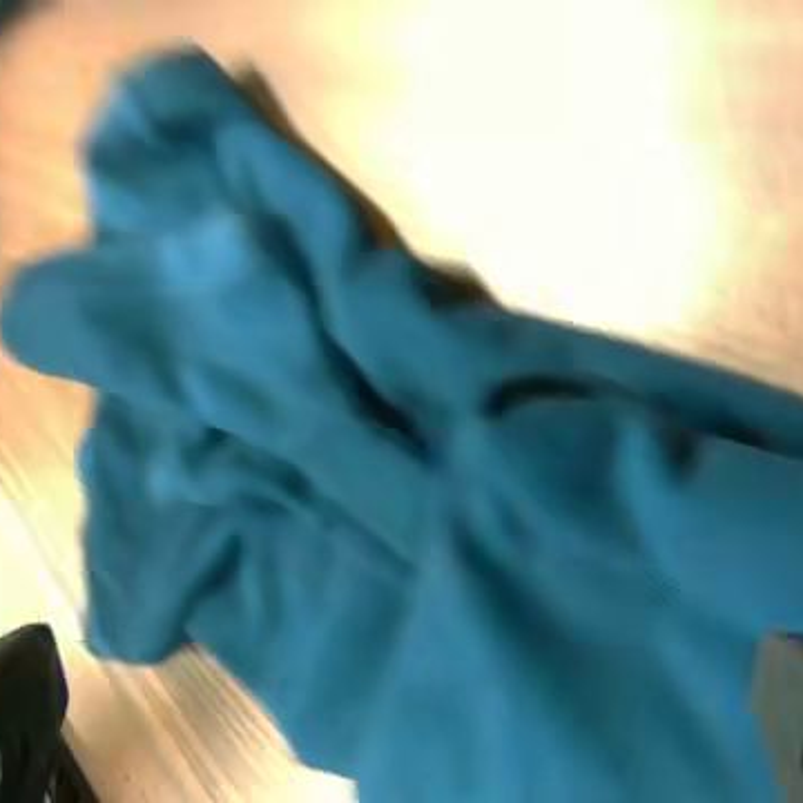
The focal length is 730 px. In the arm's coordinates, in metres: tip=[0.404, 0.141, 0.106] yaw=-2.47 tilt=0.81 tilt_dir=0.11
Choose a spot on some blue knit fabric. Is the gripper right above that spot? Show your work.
Blue knit fabric: at (482, 520)
Spot straight below the gripper: (703, 540)
Error right in the image ≈ -0.061 m
Error up in the image ≈ -0.003 m
Image right, in the arm's axes = (cos(yaw), sin(yaw)) = (cos(-2.47), sin(-2.47)) = (-0.783, -0.622)
Image up, in the arm's axes = (-sin(yaw), cos(yaw)) = (0.622, -0.783)
Move = error right × image right + error up × image up = -0.061 × (-0.783, -0.622) + (-0.003) × (0.622, -0.783) = (0.046, 0.040) m
Target = tip + move = (0.404, 0.141) + (0.046, 0.040) = (0.450, 0.181) m
Distance to move = √(0.046² + 0.040²) = 0.061 m
Lined up (within 0.02 m)? 0.061 ≥ 0.02, so no
